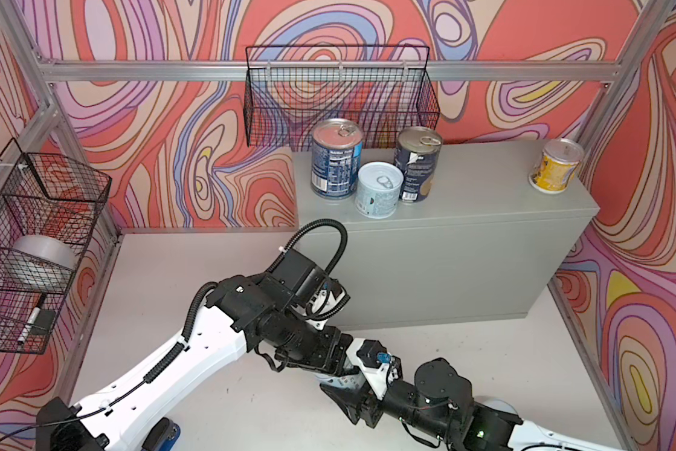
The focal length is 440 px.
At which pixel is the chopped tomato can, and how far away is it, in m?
(418, 148), 0.731 m
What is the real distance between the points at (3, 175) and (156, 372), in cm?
57.9
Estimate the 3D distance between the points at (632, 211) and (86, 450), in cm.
105.3
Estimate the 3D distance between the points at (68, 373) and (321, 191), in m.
0.71
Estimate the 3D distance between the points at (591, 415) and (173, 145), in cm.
111.4
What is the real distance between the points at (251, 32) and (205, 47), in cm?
10.2
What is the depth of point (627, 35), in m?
0.89
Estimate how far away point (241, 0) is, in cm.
85.6
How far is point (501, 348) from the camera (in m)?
1.00
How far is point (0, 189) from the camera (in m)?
0.77
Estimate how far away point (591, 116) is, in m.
1.02
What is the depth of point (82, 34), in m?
0.88
